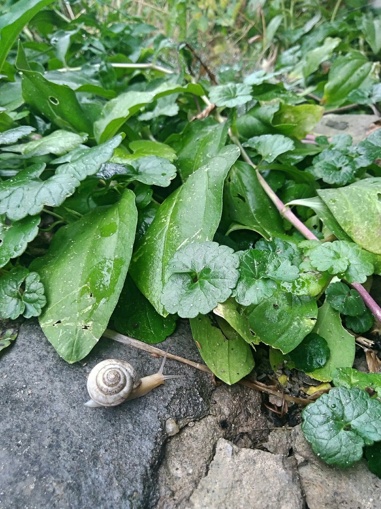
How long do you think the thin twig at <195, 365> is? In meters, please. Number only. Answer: 0.071
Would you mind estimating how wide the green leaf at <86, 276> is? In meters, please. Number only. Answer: 0.030
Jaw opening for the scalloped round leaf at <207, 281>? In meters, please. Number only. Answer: 0.027
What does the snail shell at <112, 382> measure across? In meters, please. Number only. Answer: 0.015
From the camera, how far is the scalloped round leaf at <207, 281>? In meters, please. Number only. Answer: 0.124
